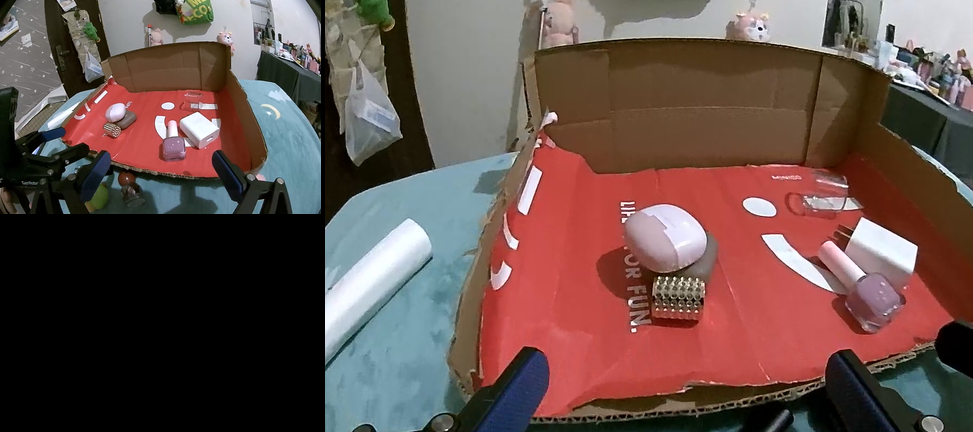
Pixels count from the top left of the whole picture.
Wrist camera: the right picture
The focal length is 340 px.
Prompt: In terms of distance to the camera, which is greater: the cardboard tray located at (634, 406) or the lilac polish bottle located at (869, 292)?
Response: lilac polish bottle

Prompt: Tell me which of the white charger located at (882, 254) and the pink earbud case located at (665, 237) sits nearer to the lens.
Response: pink earbud case

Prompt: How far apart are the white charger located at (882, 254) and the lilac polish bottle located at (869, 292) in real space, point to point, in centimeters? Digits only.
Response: 4.4

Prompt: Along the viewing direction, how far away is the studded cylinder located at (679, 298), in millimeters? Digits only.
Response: 193

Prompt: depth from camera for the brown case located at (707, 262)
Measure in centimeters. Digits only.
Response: 21.6

